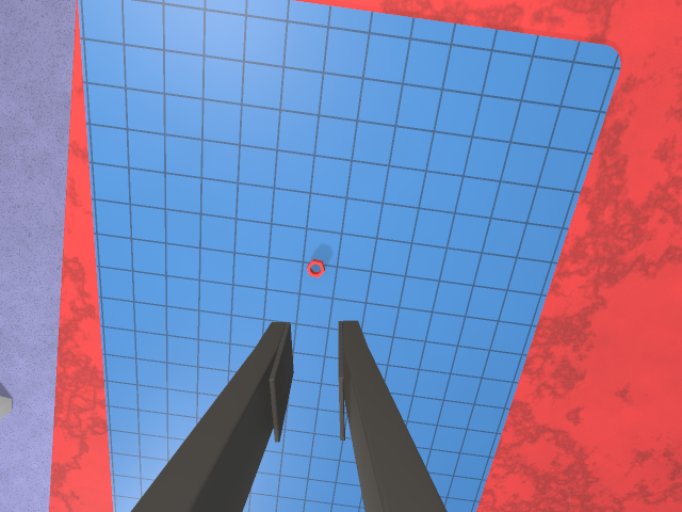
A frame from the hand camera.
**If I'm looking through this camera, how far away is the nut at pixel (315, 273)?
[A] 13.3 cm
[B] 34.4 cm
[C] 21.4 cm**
C

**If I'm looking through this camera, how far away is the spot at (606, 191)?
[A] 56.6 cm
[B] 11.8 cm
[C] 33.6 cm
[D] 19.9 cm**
D

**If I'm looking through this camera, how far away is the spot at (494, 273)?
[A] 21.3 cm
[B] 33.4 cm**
A

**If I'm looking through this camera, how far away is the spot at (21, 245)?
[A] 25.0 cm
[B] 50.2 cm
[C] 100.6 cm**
C

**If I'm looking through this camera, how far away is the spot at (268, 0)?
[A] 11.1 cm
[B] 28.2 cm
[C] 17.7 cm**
C

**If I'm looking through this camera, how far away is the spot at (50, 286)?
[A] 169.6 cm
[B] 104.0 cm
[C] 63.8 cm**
B

